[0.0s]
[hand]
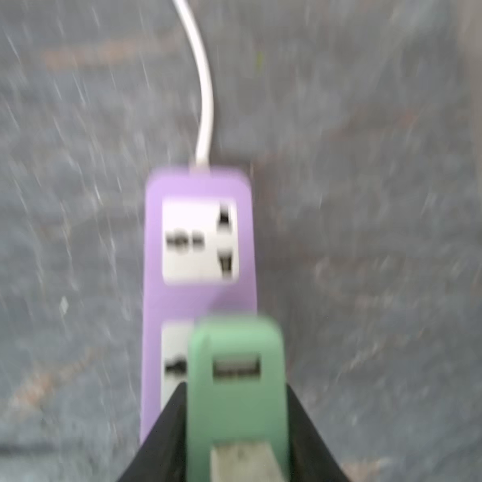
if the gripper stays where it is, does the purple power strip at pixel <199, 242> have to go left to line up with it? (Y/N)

N.

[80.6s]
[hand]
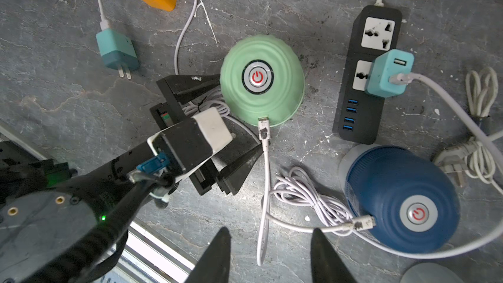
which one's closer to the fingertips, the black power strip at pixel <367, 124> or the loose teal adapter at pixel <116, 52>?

The black power strip.

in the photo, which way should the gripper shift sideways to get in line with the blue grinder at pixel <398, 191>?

Right.

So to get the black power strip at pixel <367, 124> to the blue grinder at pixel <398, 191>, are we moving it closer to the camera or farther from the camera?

Closer.

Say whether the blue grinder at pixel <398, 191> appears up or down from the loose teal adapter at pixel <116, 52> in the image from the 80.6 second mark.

Down.

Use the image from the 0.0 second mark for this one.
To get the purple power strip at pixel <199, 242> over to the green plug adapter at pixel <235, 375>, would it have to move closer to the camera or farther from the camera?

Closer.

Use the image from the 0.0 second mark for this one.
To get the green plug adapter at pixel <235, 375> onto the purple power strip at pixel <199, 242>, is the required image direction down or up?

Up.

